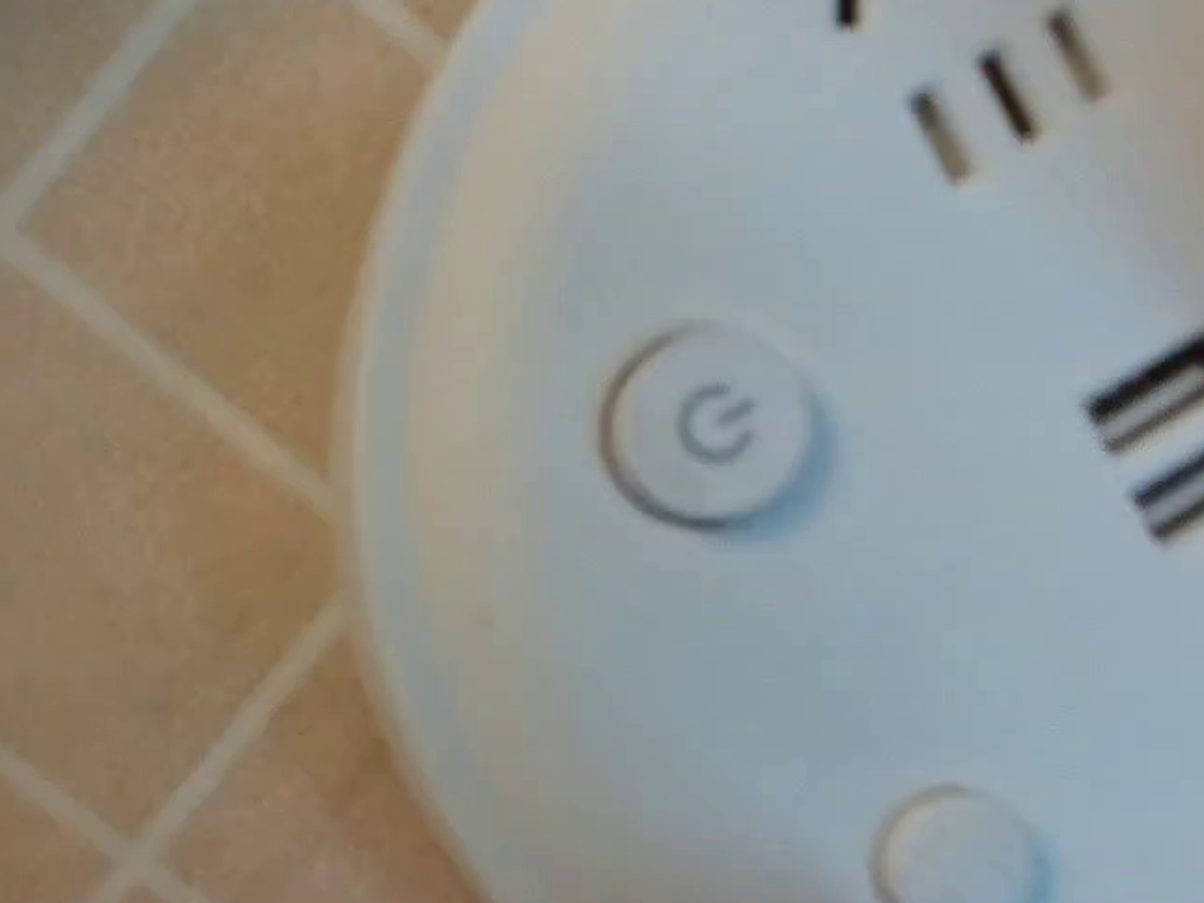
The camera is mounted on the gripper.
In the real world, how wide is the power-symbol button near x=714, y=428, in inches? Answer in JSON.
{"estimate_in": 0.6}
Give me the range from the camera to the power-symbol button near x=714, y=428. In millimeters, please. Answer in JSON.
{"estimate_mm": 128}
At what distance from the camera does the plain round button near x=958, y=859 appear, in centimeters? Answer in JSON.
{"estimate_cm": 13.4}
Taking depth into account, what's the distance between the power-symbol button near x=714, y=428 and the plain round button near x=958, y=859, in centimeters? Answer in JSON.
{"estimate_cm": 4.0}
